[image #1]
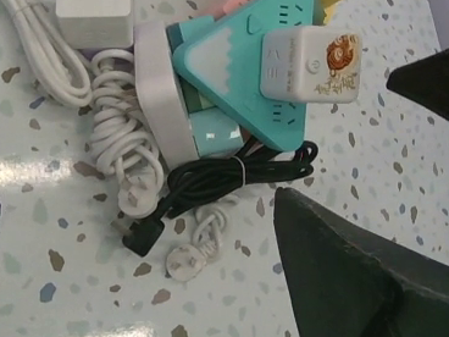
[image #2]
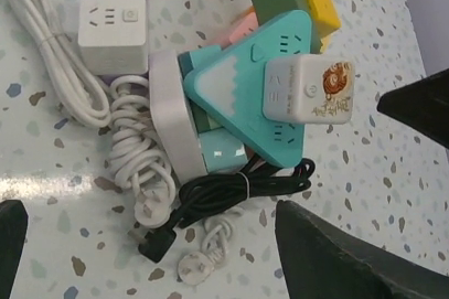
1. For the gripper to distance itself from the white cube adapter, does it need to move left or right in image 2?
right
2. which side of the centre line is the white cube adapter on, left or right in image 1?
left
